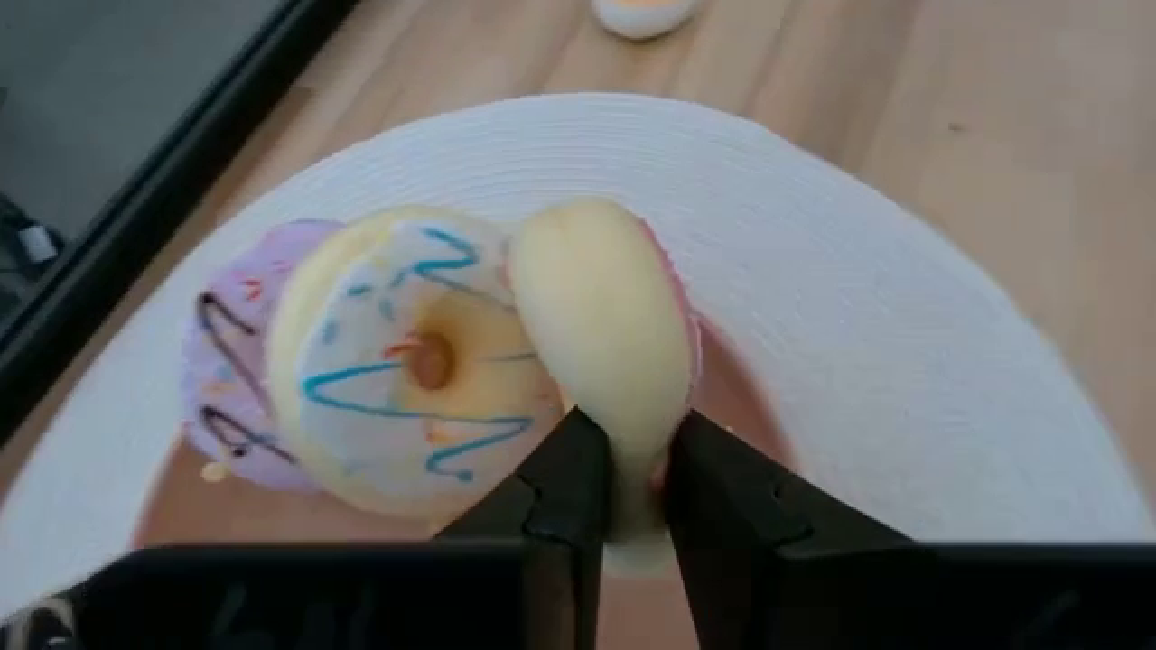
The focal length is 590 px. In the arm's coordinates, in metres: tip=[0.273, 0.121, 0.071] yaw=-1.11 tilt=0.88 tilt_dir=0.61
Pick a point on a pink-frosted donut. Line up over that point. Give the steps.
Pink-frosted donut: at (607, 343)
Going straight down, the gripper lands at: (637, 433)
Error right in the image ≈ -0.002 m
Error up in the image ≈ 0.005 m
Image right, in the arm's axes = (cos(yaw), sin(yaw)) = (cos(-1.11), sin(-1.11)) = (0.445, -0.896)
Image up, in the arm's axes = (-sin(yaw), cos(yaw)) = (0.896, 0.445)
Move = error right × image right + error up × image up = -0.002 × (0.445, -0.896) + 0.005 × (0.896, 0.445) = (0.004, 0.004) m
Goal = tip + move = (0.273, 0.121) + (0.004, 0.004) = (0.277, 0.125) m
Distance to move = √(0.004² + 0.004²) = 0.006 m
Lined up already (within 0.02 m)? 0.006 < 0.02, so yes
